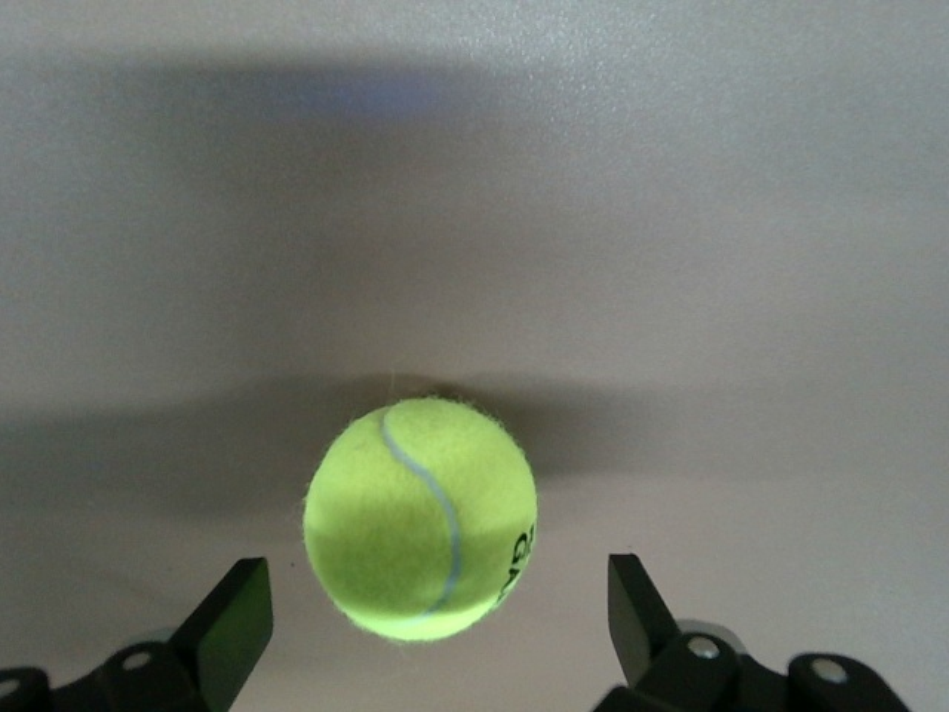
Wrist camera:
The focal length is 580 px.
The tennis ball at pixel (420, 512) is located 3.2 cm from the end effector's fingertips.
